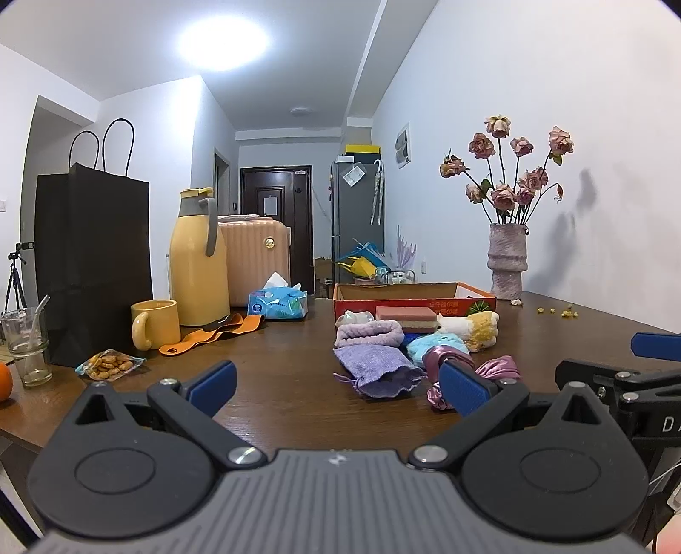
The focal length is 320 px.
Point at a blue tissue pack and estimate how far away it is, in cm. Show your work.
Pixel: (280, 302)
Edges: (248, 303), (307, 303)
Span in the image = 307 − 248 = 59 px
True span ≈ 13.6 cm
Depth = focal length × true span ÷ span in the image = 320 × 13.6 ÷ 59 = 73.8 cm
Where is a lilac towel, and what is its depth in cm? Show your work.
Pixel: (386, 333)
Edges: (336, 334), (403, 333)
Span in the image = √((403 − 336)² + (334 − 333)²) = 67 px
True span ≈ 10.3 cm
Depth = focal length × true span ÷ span in the image = 320 × 10.3 ÷ 67 = 49.2 cm
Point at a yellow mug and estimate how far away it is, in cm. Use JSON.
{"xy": [154, 318], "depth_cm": 49.5}
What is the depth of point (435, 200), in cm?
201.7
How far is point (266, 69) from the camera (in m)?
2.694
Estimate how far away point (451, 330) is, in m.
0.514
